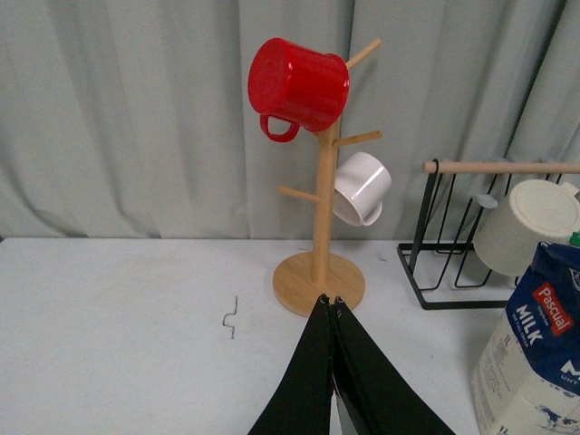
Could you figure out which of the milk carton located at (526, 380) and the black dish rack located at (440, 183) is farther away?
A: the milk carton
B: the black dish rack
B
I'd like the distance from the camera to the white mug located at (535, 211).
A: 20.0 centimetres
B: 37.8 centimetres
B
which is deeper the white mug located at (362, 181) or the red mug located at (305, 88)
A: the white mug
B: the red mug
A
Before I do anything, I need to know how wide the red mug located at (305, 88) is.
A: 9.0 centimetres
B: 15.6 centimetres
A
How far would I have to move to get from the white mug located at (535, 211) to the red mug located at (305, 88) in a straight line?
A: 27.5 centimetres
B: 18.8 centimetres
A
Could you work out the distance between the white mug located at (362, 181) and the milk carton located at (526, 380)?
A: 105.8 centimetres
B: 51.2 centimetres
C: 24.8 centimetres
C
